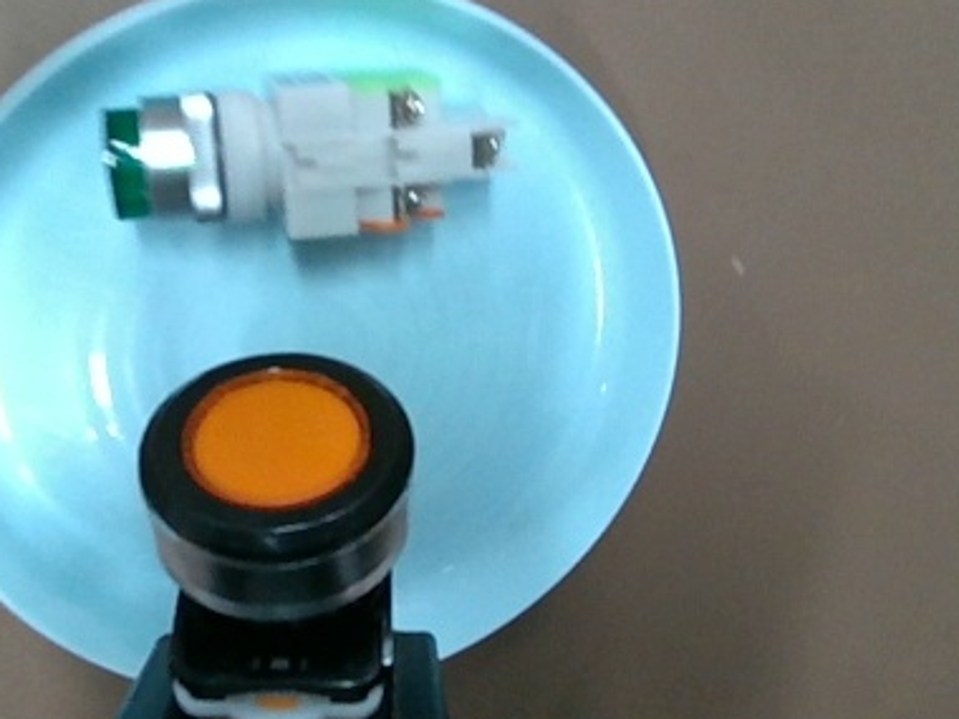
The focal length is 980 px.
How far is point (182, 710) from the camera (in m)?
0.144
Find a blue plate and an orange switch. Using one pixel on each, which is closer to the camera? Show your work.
Blue plate: at (601, 437), depth ≈ 26.2 cm
Orange switch: at (276, 490), depth ≈ 12.0 cm
Comparison: 12.0 < 26.2
Closer to the camera: orange switch
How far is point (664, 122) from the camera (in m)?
0.245
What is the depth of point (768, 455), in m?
0.290
